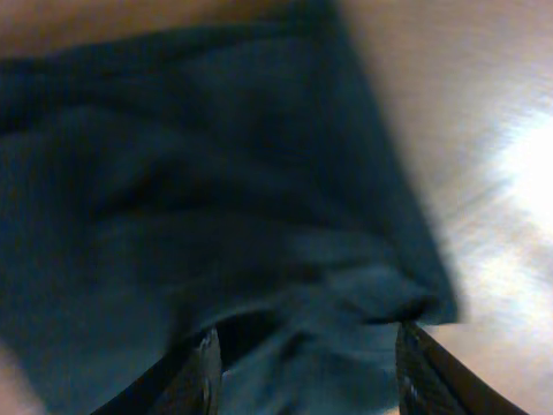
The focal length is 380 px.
- does the point at <402, 88> exceed 10cm in distance from the camera
= Yes.
- What's the as-the-crow-flies distance from the point at <35, 257> to the point at <88, 196>? Measure in centimetres. Just the number.
= 3.5
- Distance of the point at <318, 93> relative to the point at <343, 72>? Measure in centimetres. Just the number.
= 1.5
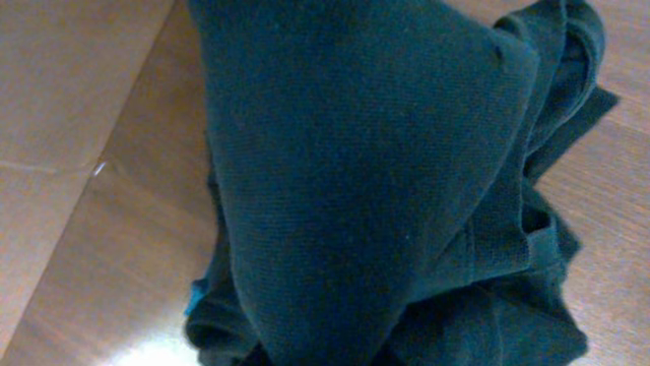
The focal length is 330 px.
- does the point at <160, 46> exceed 20cm in distance from the camera
= Yes.
- What's the as-the-crow-flies distance from the point at <629, 276> to the point at <39, 334>? Measure in centimetres. Just the number.
= 66.3
- Distance of the point at <165, 207> relative to the point at <91, 288>? Measure in centimetres. Just the number.
= 13.6
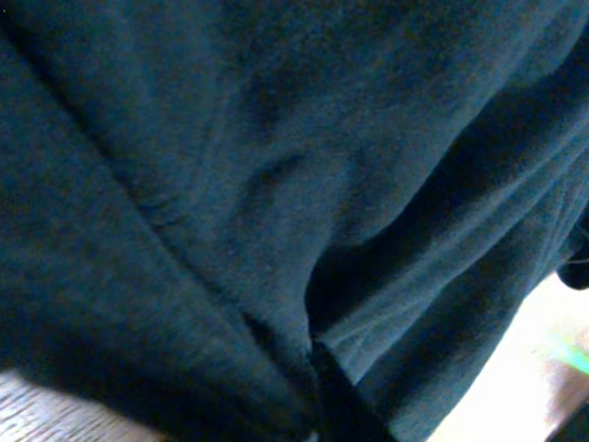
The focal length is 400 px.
- does the point at <566, 182> exceed 22cm in distance from the camera
= No.
- What's the as-the-crow-flies distance from the point at <314, 141> to the point at <92, 377>? Measure in centimetres. Just the number.
= 6.2
- Distance of the point at <468, 20> relative to the point at <248, 313>? Measure in centimetres. Just the number.
= 7.1
